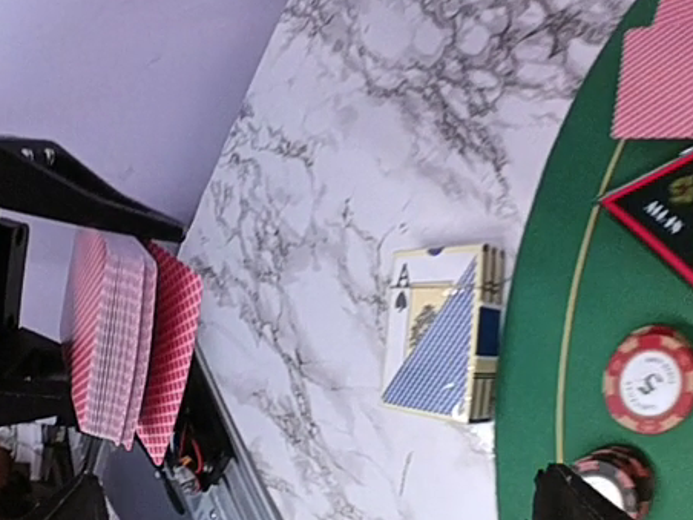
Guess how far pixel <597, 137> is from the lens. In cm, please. approx. 23.6 centimetres
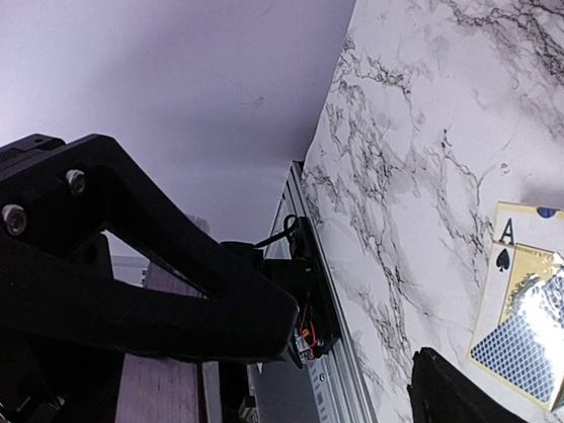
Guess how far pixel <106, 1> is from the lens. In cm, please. approx. 36.1 centimetres
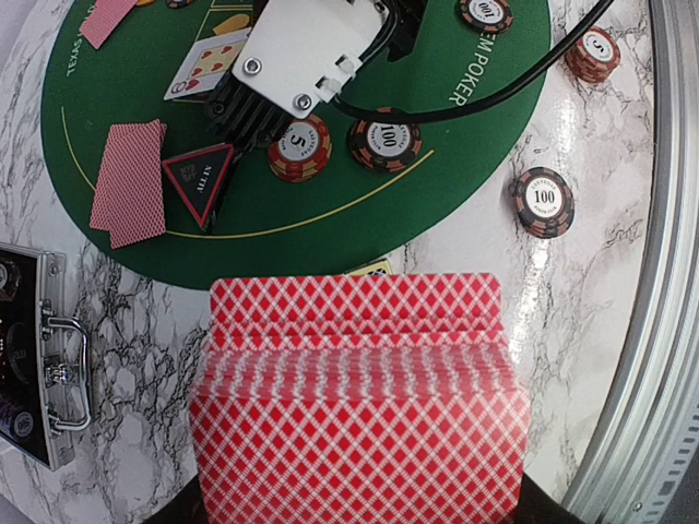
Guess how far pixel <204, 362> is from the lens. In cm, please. approx. 6.6 centimetres
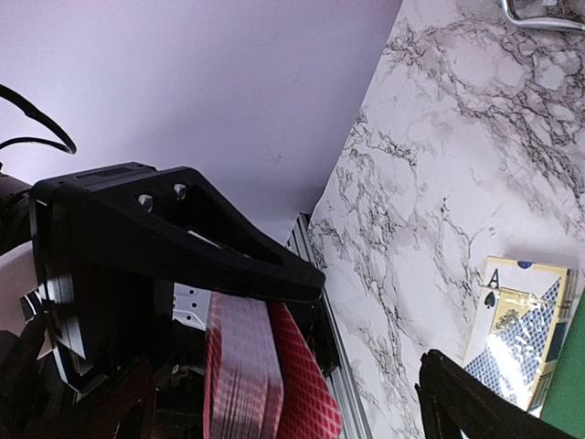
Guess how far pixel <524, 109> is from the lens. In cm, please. approx. 18.6 centimetres
